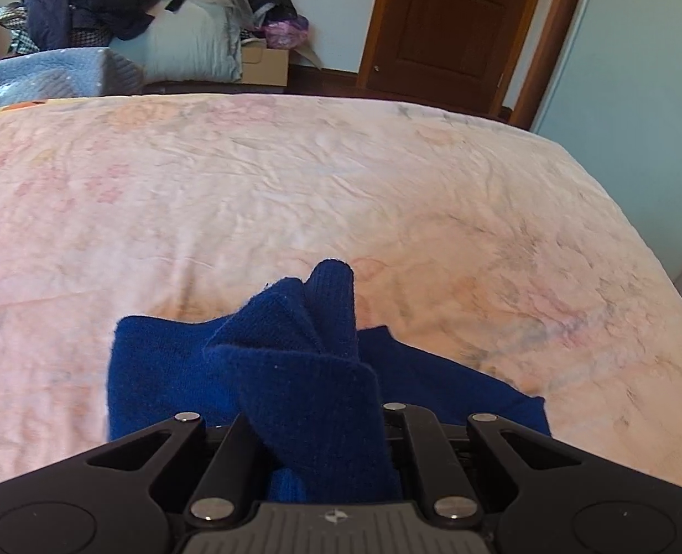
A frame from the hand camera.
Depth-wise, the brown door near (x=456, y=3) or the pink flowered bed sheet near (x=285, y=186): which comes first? the pink flowered bed sheet
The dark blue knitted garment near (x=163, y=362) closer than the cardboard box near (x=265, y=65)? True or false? true
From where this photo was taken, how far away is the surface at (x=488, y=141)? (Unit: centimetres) ~54.4 centimetres
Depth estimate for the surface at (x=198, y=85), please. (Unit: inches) ~61.5 inches
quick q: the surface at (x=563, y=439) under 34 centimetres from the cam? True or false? true
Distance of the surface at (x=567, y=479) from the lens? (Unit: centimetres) ~6.0 centimetres
